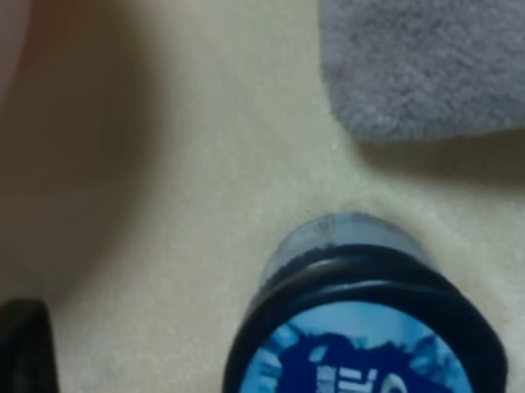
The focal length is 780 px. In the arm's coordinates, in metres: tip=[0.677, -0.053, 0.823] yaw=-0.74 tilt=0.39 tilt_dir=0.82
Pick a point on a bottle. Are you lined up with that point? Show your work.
Bottle: pixel (362, 357)
Going straight down, the gripper lands at: (360, 340)
Offset right in the picture ≈ 0.001 m
Offset up in the picture ≈ -0.003 m
Picture right, in the arm's axes = (cos(yaw), sin(yaw)) = (cos(-0.74), sin(-0.74)) = (0.738, -0.674)
Picture up, in the arm's axes = (-sin(yaw), cos(yaw)) = (0.674, 0.738)
Move = offset right × picture right + offset up × picture up = 0.001 × (0.738, -0.674) + (-0.003) × (0.674, 0.738) = (-0.001, -0.003) m
New position = tip + move = (0.677, -0.053) + (-0.001, -0.003) = (0.676, -0.056) m
Distance to move = √((-0.001)² + (-0.003)²) = 0.003 m
Lined up (within 0.02 m)? 0.003 < 0.02, so yes
